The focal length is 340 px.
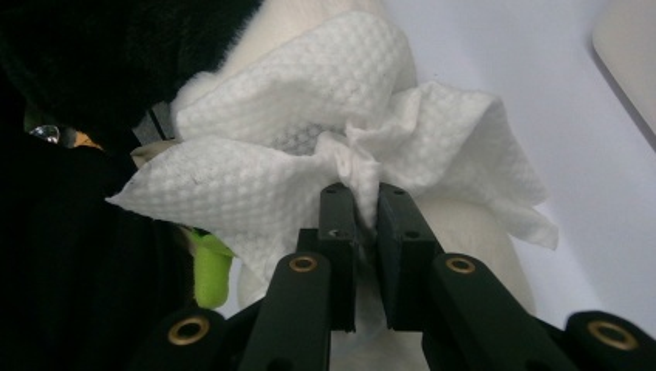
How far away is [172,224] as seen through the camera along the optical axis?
37.1cm

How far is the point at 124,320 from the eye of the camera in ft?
0.978

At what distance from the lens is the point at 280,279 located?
6.5 cm

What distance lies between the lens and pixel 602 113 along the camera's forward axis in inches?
9.74

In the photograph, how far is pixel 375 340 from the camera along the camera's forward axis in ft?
0.312

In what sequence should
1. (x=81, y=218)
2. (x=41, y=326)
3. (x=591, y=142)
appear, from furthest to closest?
(x=81, y=218) > (x=41, y=326) > (x=591, y=142)

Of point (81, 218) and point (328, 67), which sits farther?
point (81, 218)

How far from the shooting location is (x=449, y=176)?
11.9 cm

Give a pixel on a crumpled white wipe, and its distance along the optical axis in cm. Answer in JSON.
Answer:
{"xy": [310, 139], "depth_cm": 11.8}

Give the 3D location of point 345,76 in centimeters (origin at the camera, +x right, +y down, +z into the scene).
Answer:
(0.6, -3.3, 10.3)

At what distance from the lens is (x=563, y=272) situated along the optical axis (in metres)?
0.206

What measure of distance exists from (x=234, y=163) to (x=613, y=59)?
29.7 centimetres

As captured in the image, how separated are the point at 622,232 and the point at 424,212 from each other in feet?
0.577

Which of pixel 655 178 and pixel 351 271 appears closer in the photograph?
pixel 351 271

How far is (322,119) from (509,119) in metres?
0.205

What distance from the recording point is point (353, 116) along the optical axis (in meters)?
0.104

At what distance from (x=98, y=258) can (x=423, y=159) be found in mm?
314

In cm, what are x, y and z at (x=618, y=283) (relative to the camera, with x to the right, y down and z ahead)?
(17.3, 5.9, 19.9)
